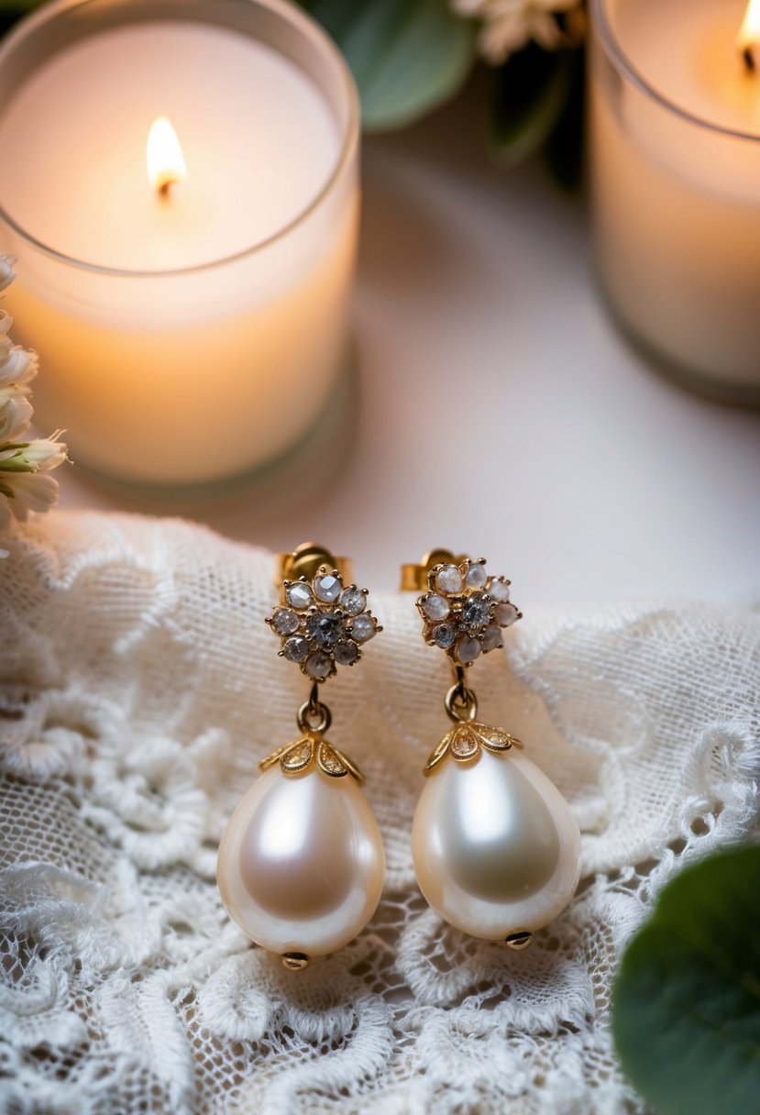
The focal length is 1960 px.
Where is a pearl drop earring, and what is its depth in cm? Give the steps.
Pixel: (306, 789)
Edges: (293, 966), (324, 548)
Apparent size = sqrt((324 - 293)**2 + (966 - 548)**2) = 419 px
True size ~ 3.1 cm
Distance = focal length * true size / apparent size = 1960 * 3.1 / 419 = 14.5 cm
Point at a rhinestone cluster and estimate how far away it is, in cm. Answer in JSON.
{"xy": [322, 623], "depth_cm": 15.0}
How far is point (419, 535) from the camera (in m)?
0.17
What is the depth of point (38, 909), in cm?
14.4
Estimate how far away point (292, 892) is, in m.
0.14
